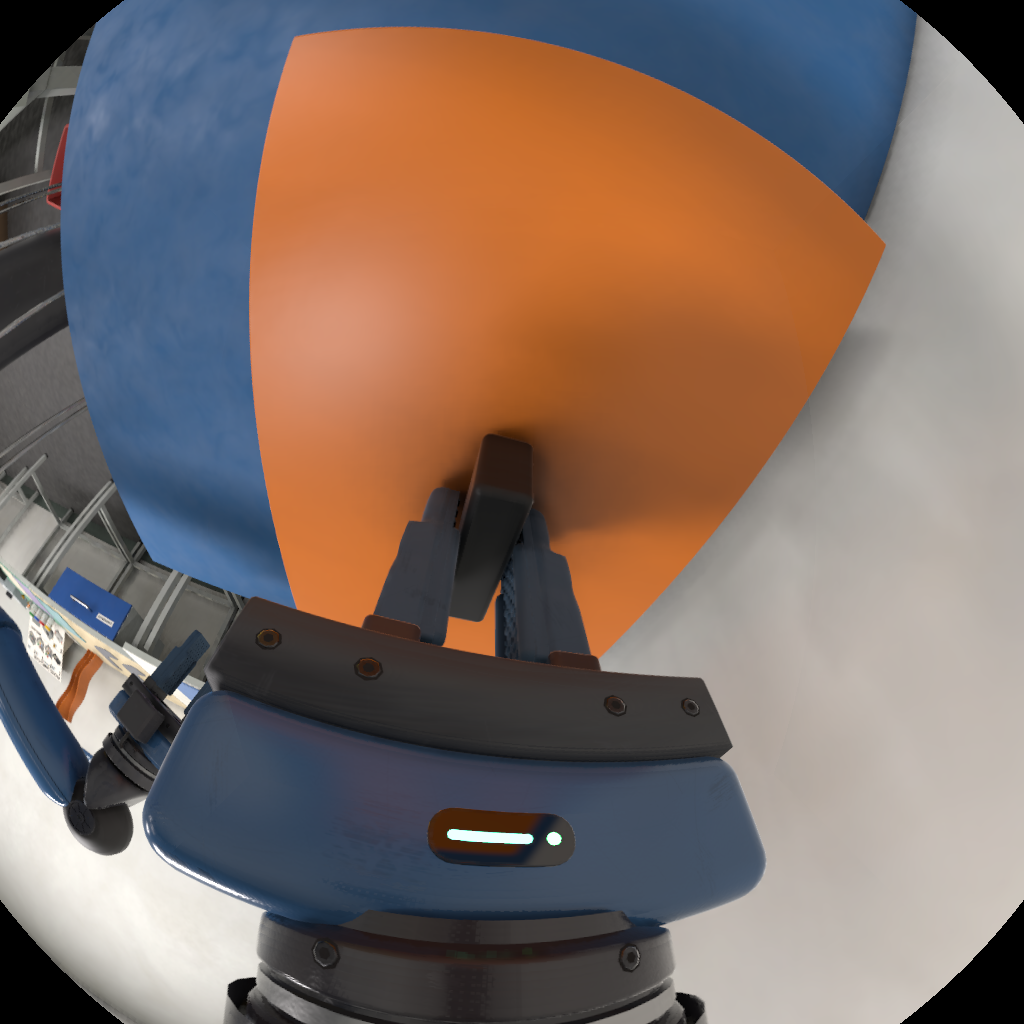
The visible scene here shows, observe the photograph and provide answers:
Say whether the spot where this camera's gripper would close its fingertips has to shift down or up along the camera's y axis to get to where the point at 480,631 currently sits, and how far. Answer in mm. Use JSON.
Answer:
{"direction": "down", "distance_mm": 63}

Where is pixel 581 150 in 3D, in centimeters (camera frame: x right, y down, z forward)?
(1.8, -9.4, 6.8)

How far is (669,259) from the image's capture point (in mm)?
87

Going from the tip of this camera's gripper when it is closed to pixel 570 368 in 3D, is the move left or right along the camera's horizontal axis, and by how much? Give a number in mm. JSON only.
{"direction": "right", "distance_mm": 30}

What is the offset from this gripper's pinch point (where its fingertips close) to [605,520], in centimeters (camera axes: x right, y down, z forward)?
(5.0, -0.3, 0.2)

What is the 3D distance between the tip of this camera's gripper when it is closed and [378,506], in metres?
0.044

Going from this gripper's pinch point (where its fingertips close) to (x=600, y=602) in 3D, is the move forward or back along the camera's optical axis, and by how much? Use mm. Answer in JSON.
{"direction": "forward", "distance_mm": 41}

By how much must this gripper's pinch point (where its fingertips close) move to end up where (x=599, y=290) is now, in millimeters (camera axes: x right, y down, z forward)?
(37, -69, -57)

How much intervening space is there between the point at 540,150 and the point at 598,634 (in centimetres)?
22.5

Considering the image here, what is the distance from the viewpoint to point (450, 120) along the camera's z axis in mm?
63

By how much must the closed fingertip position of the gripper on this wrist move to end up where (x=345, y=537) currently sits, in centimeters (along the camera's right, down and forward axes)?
(-6.5, 0.5, 1.6)

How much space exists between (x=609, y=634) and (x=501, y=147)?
0.755 ft

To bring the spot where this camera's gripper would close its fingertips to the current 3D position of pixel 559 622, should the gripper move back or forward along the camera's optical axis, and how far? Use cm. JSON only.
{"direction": "back", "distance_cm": 6.0}

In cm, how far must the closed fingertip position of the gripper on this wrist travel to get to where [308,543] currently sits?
9.2

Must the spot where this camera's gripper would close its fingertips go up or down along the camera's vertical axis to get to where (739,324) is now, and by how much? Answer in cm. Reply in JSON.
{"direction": "up", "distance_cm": 6.5}

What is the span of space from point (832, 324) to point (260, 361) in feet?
0.660

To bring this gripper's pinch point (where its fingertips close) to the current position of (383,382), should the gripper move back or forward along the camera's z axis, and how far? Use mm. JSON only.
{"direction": "back", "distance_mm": 35}

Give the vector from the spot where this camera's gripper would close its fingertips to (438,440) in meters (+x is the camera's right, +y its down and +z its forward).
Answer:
(-0.014, -0.032, -0.020)

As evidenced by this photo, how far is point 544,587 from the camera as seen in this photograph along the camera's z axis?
0.345ft

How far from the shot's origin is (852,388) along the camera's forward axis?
0.476 ft
